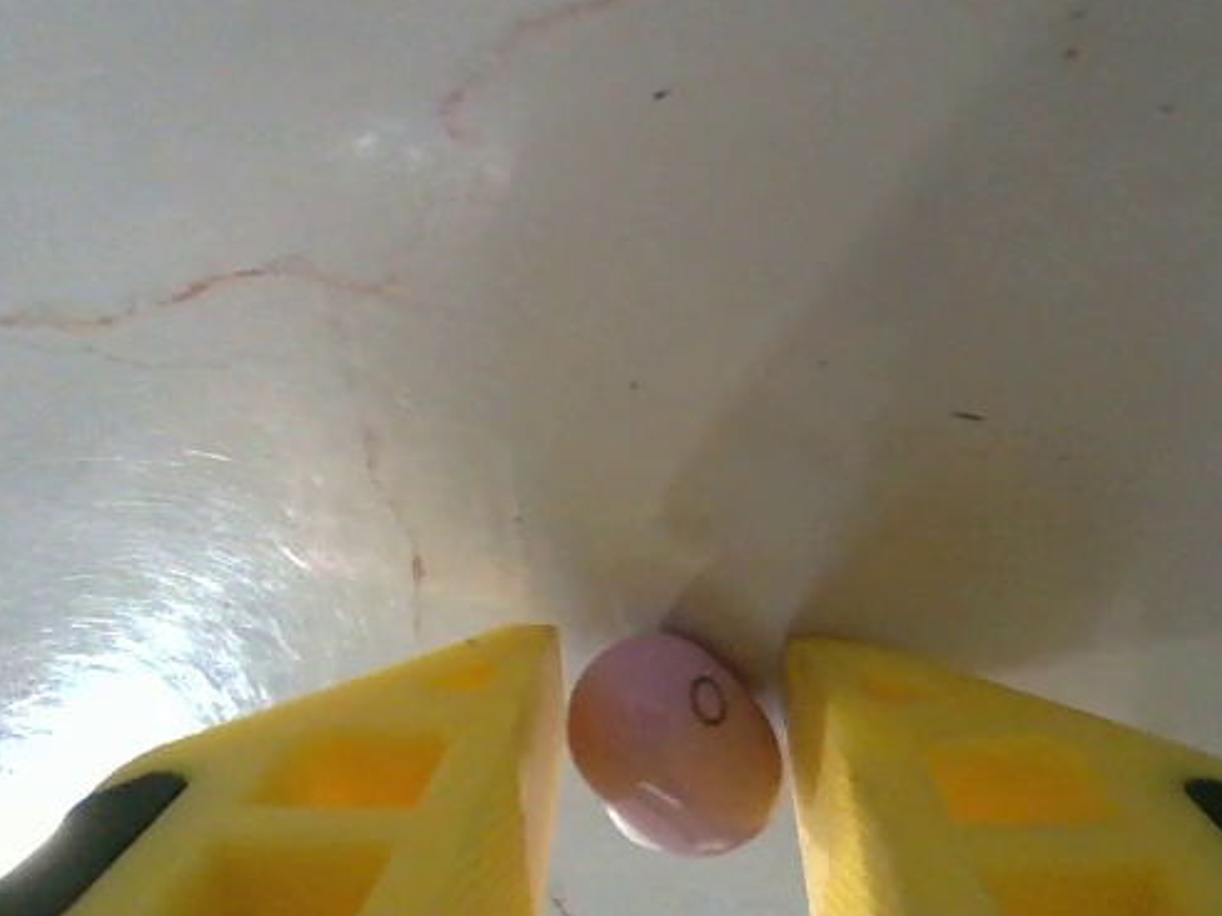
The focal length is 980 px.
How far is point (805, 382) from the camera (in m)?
0.069
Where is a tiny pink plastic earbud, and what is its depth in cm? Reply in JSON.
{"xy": [673, 743], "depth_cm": 8.7}
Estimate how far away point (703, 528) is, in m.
0.081
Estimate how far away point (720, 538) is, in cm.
8.1
